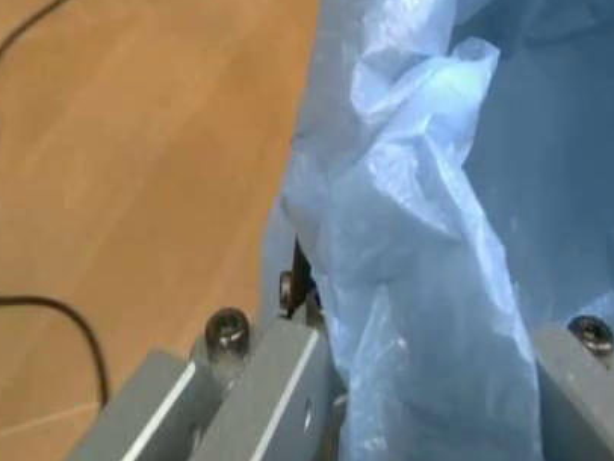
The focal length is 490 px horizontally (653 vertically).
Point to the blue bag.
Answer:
[462, 277]

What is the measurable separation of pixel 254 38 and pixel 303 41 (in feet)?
0.21

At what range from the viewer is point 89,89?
0.64 metres

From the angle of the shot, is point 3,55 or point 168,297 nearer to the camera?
point 168,297

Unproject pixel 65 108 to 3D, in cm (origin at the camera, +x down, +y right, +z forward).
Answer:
(-11.7, -30.2, 63.0)

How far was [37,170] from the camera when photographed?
0.60 meters

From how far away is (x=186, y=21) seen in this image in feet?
2.17

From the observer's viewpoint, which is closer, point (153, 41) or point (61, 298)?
point (61, 298)

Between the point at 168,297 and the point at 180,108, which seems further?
the point at 180,108

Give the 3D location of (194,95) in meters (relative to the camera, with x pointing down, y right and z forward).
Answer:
(-0.129, -0.140, 0.623)

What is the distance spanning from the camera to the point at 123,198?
581 mm

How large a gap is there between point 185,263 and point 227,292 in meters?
0.06

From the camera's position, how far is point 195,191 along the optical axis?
57.8 centimetres

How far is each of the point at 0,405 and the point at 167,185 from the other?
23.1 centimetres

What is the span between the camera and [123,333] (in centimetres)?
52.9

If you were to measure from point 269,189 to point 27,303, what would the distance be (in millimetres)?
274

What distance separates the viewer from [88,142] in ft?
2.00

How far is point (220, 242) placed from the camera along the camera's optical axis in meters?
0.56
